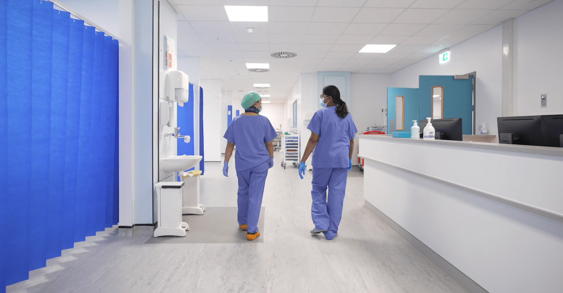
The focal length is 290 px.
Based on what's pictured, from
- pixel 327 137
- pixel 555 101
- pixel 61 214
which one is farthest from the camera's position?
pixel 555 101

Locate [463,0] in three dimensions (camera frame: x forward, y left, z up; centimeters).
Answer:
(358, -223, 178)

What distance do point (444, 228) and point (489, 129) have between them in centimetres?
350

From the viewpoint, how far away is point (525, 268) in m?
1.50

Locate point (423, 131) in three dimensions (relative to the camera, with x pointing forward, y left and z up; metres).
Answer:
(2.66, -1.29, 0.13)

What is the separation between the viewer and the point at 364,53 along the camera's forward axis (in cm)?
606

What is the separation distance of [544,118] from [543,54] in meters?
2.81

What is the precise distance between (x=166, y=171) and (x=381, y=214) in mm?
2473

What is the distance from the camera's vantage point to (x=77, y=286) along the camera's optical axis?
196 cm

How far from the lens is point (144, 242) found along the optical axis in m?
2.81

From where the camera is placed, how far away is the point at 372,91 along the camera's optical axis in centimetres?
841

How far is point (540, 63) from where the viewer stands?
380cm

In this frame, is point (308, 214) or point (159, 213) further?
point (308, 214)

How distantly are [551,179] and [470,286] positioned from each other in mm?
923

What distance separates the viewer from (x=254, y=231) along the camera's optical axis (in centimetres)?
287

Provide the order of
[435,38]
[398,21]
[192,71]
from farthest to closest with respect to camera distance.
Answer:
[192,71] > [435,38] > [398,21]

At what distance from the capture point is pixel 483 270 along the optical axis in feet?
5.83

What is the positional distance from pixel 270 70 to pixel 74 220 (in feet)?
20.5

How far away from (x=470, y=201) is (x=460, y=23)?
3615mm

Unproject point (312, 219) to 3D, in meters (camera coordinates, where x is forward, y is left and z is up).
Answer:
(3.19, -0.33, -0.79)

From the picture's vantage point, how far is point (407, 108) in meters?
6.69

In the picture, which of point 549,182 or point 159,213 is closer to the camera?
point 549,182

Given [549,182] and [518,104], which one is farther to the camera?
[518,104]
